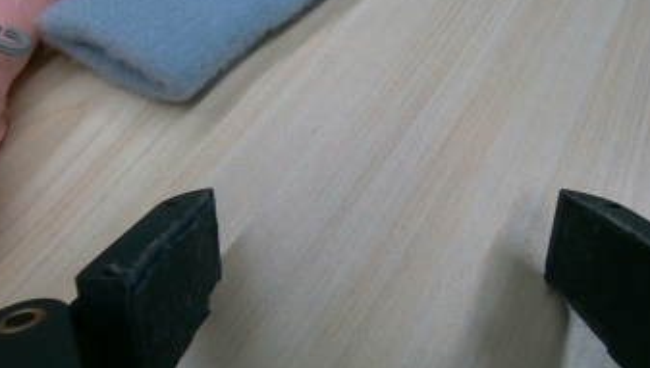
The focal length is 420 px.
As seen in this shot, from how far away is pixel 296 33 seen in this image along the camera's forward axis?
0.14 m

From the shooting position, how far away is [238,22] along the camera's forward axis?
0.13m

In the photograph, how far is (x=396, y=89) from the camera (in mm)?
130

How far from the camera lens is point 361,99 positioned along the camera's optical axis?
0.13 metres

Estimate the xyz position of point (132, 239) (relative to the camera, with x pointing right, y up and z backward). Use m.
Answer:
(-0.032, -0.009, -0.071)

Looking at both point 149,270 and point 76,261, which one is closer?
point 149,270

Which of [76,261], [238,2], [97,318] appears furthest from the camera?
[238,2]

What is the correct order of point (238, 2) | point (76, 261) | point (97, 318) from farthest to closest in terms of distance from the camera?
point (238, 2) > point (76, 261) > point (97, 318)

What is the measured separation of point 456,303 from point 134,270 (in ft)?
0.23

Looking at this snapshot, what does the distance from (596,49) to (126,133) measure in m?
0.15

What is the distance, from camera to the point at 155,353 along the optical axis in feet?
0.22

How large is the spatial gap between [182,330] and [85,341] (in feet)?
0.06

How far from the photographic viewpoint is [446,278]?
0.332 ft

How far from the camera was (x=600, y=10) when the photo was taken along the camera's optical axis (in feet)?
0.47

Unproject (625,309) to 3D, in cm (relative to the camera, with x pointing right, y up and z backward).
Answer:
(5.1, -2.1, -6.8)

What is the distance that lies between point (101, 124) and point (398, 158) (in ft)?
0.29

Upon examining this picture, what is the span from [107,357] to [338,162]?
73mm

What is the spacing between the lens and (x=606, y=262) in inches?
2.83

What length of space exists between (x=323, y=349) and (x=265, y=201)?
0.134ft

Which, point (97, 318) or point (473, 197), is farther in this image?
point (473, 197)

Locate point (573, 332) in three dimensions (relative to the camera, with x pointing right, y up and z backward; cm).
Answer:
(5.8, -3.5, -9.4)

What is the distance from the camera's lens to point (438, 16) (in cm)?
14.5

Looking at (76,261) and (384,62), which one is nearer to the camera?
(76,261)
